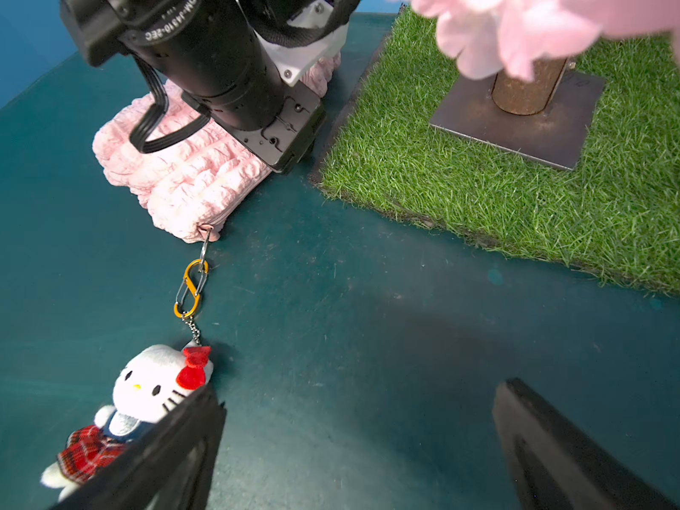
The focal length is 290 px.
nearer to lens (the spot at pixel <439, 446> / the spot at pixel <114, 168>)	spot at pixel <439, 446>
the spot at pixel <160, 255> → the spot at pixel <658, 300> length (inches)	17
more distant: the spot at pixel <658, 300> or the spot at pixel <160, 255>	spot at pixel <160, 255>
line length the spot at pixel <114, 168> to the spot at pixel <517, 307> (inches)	15
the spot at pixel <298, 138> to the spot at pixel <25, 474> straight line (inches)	12
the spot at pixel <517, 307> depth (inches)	9
